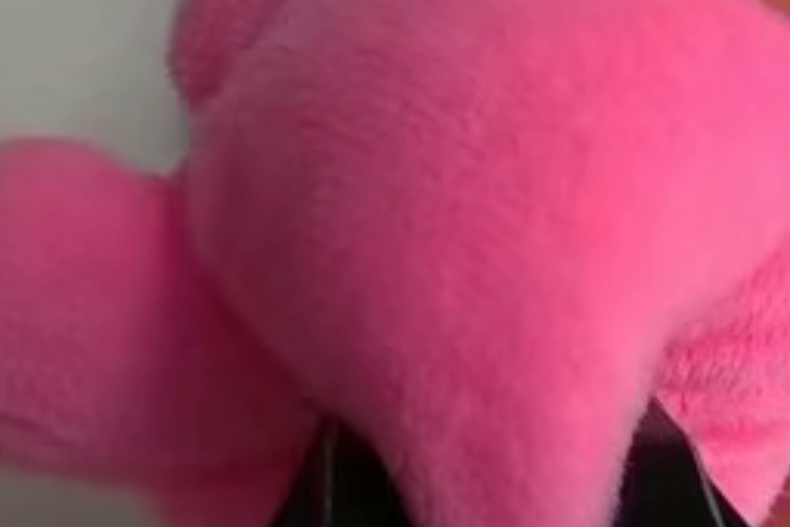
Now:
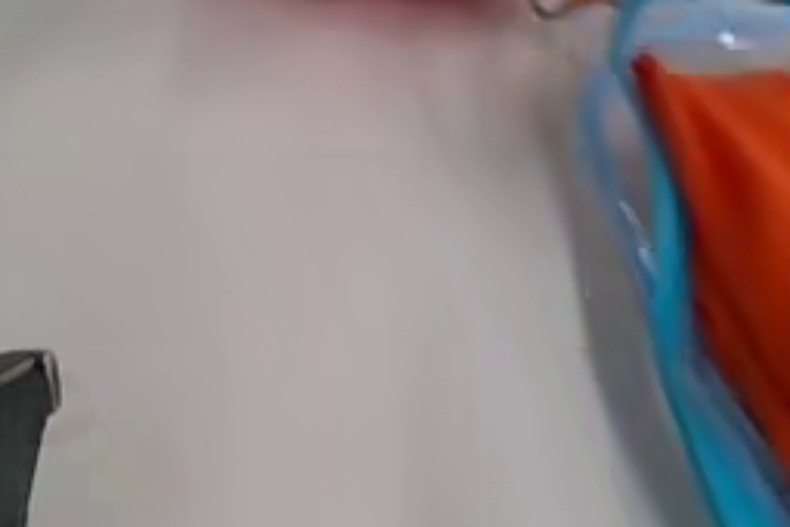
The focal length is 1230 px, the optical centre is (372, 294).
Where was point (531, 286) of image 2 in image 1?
hidden
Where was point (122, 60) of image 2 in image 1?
out of view
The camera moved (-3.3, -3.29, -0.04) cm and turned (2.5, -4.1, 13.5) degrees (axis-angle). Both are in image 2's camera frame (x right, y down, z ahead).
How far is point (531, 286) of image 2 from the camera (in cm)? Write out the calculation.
Match in image 1: hidden, so can't triangulate
Depth by eye ≈ 24.5 cm
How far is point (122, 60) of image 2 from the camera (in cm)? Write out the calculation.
Match in image 1: out of view, so can't triangulate
Depth by eye ≈ 28.8 cm
